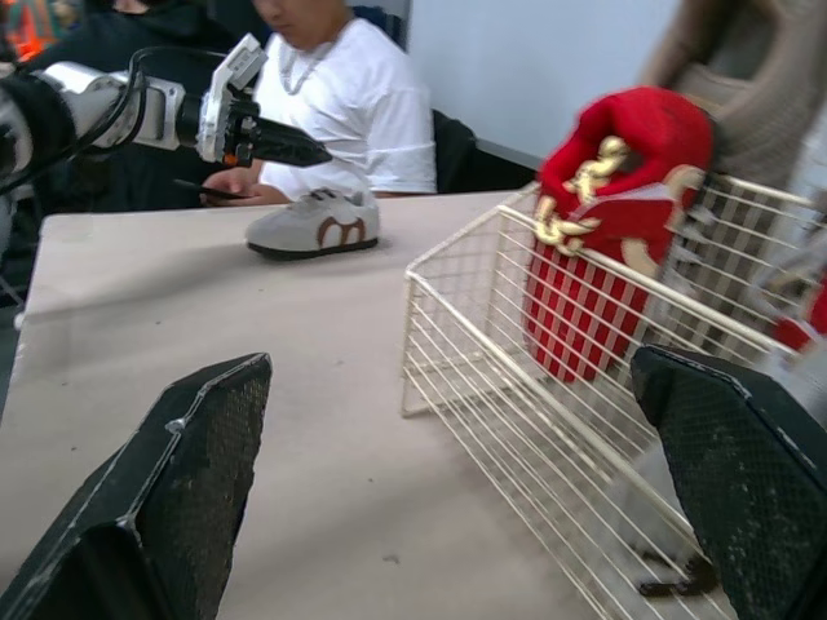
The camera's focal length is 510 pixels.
Prompt: 5 cm wide hole, the loose shoe at (314, 221) pass or not
Answer yes or no.
Response: No.

Prompt: Give the true size of the loose shoe at (314, 221) along its longest axis. Answer in cm.
Response: 14.8 cm.

Prompt: depth of the white shirt
Answer in cm.
Response: 98.9 cm.

Prompt: Need the farther of the loose shoe at (314, 221) and the red shoe at (607, 231) from the camera.
Response: The loose shoe.

